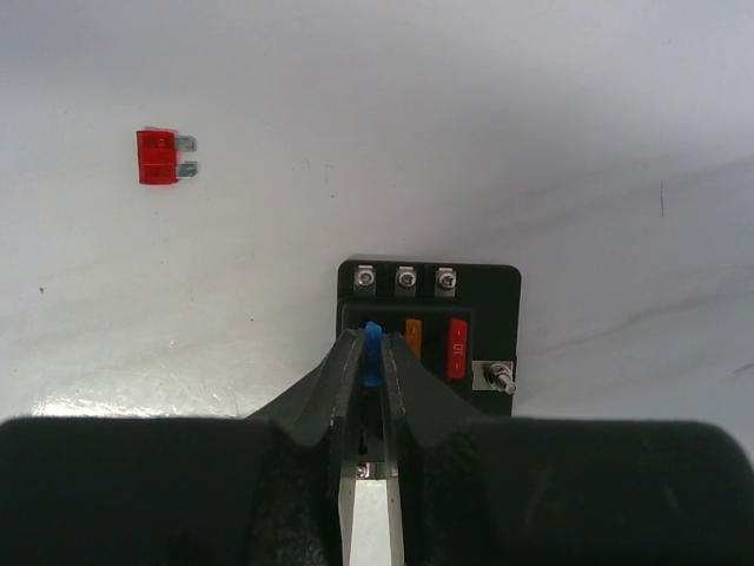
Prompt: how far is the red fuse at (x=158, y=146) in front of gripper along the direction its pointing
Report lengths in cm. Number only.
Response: 6.5

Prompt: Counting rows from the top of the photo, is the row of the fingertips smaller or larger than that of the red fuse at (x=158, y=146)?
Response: Larger

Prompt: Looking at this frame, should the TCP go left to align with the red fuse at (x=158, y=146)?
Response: Yes

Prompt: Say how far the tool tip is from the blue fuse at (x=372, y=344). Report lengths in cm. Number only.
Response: 0.9

